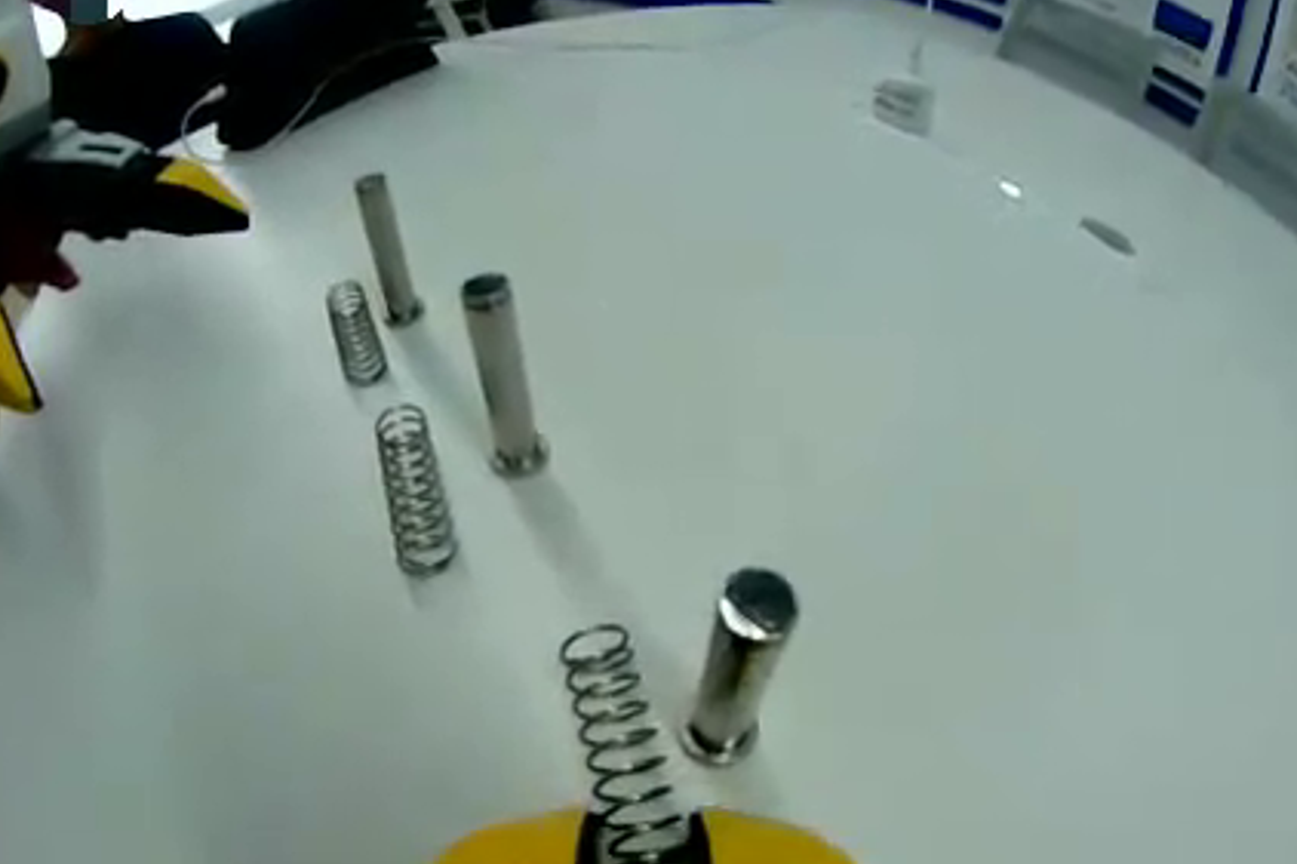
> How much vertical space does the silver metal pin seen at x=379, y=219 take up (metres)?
roughly 0.056 meters
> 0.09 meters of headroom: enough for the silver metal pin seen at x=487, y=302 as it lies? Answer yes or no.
yes
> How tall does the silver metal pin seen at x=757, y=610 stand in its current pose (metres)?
roughly 0.058 meters
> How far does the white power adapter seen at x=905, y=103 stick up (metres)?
roughly 0.039 meters
